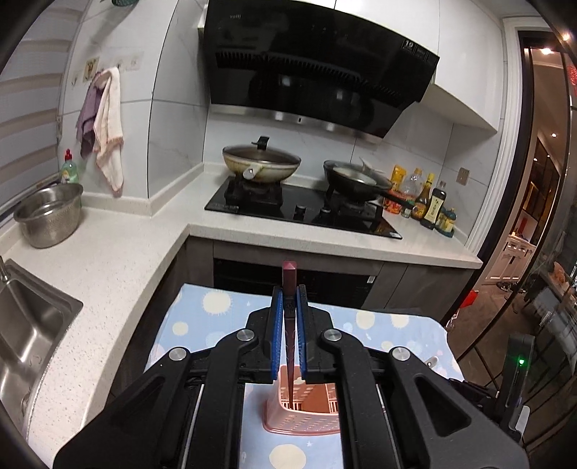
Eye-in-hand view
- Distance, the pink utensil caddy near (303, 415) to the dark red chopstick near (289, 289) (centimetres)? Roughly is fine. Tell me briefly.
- About 17 cm, straight-line.
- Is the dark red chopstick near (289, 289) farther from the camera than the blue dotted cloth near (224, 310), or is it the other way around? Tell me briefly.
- I think the blue dotted cloth.
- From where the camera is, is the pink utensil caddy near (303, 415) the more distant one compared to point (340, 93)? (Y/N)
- N
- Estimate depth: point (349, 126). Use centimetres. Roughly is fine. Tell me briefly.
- 98 cm or so.
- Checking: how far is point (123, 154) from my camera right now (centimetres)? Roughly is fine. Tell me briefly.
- Looks like 50 cm.
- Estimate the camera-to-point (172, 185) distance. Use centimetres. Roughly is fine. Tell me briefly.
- 72 cm.
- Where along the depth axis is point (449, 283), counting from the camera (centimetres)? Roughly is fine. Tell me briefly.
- Somewhere near 85 cm.
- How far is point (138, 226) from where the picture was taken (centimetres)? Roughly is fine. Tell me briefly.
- Somewhere near 53 cm.
